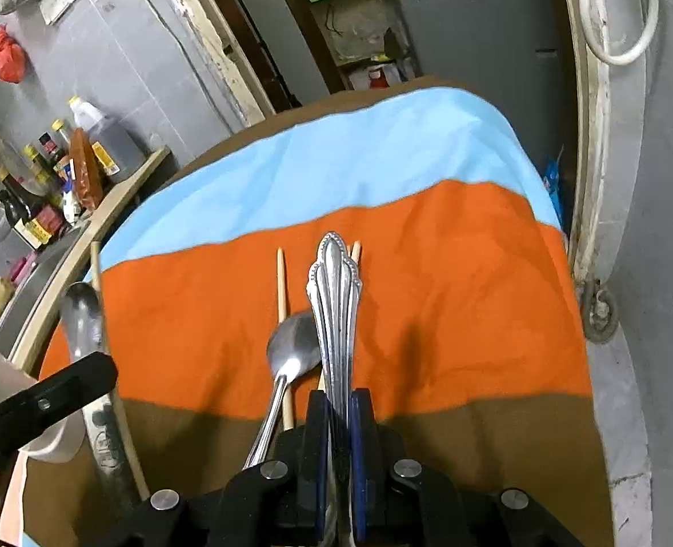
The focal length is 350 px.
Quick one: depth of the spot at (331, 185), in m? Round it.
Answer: 0.29 metres
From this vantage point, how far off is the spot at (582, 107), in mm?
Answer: 567 millimetres
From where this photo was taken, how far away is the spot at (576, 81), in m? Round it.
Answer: 0.55 metres
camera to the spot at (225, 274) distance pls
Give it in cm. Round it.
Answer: 27 centimetres
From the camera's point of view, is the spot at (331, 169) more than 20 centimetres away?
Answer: yep
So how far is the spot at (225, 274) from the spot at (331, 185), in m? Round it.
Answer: 0.11 metres
